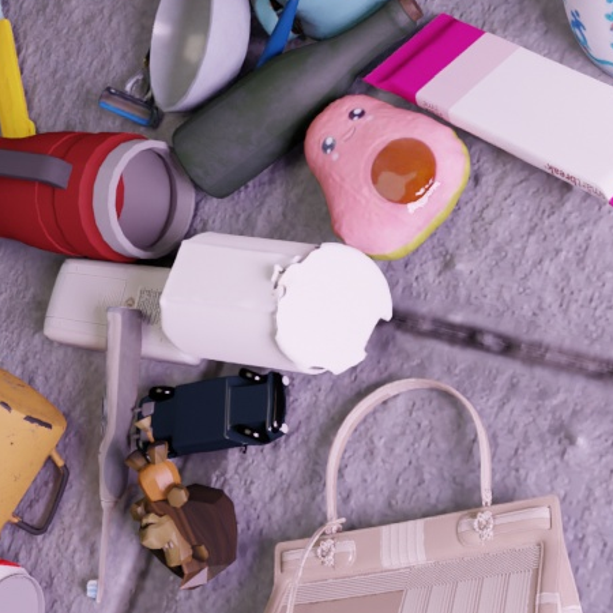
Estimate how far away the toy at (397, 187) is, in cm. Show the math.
Edge pixels: (305, 161), (470, 161)
True size parallel to the image plane ≈ 9.6 cm
Size in the image = 470 - 305 = 165 px
Focal length ≈ 1250 px
Distance from the camera = focal length * true size / size in the image = 1250 * 9.6 / 165 = 72.7 cm
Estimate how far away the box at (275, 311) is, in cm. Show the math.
Edge pixels: (160, 295), (392, 314)
True size parallel to the image plane ≈ 13.3 cm
Size in the image = sqrt((392 - 160)^2 + (314 - 295)^2) = 233 px
Distance from the camera = focal length * true size / size in the image = 1250 * 13.3 / 233 = 71.4 cm
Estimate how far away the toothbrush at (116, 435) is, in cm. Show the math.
Edge pixels: (127, 306), (102, 599)
True size parallel to the image plane ≈ 18.5 cm
Size in the image = sqrt((127 - 102)^2 + (599 - 306)^2) = 294 px
Distance from the camera = focal length * true size / size in the image = 1250 * 18.5 / 294 = 78.7 cm
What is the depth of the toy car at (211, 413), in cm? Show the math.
Edge pixels: (134, 422), (288, 403)
True size parallel to the image plane ≈ 9.3 cm
Size in the image = sqrt((288 - 134)^2 + (422 - 403)^2) = 155 px
Distance from the camera = focal length * true size / size in the image = 1250 * 9.3 / 155 = 75.0 cm
